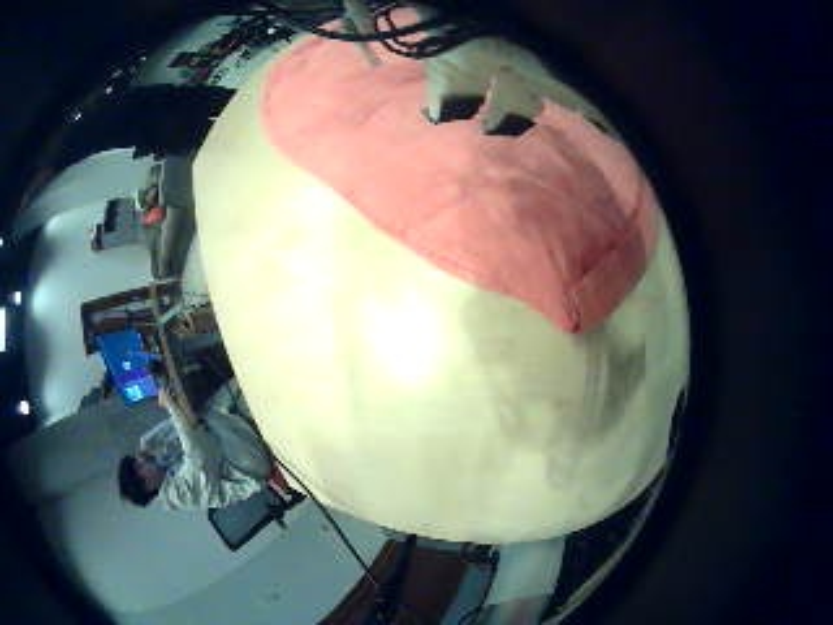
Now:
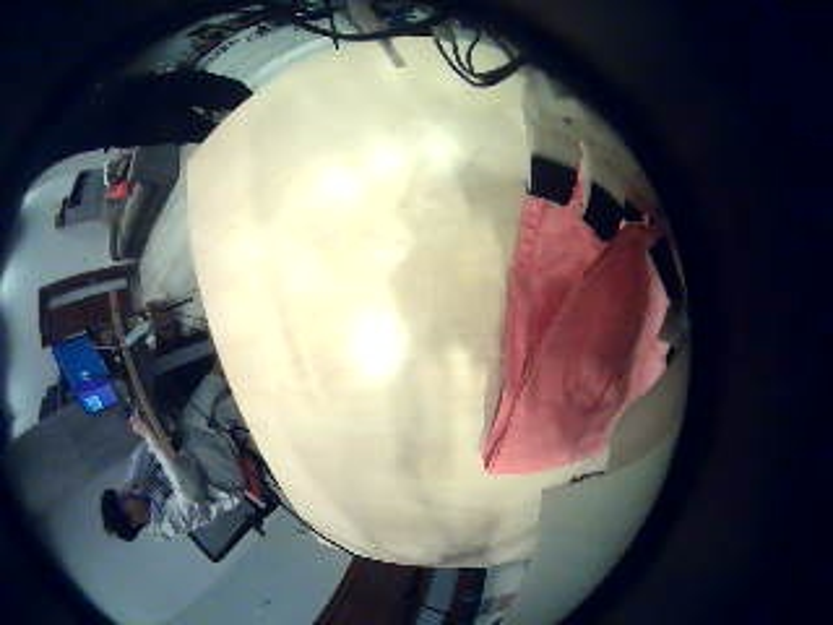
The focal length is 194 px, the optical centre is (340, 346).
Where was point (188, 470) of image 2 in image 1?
[206, 444]
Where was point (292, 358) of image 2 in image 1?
[228, 230]
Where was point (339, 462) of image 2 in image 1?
[254, 305]
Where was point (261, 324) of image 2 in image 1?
[218, 222]
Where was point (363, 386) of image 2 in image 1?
[252, 218]
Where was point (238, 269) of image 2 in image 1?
[211, 201]
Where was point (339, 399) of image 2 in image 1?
[245, 238]
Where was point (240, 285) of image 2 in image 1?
[212, 208]
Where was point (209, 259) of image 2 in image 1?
[201, 207]
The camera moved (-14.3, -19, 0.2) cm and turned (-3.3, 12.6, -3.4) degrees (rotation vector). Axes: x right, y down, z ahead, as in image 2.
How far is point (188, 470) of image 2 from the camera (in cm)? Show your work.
In image 1: (206, 444)
Lens distortion: too large to triangulate
Estimated depth: about 62.3 cm
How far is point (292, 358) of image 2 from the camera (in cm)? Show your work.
In image 1: (228, 230)
Lens distortion: too large to triangulate
Estimated depth: about 16.8 cm
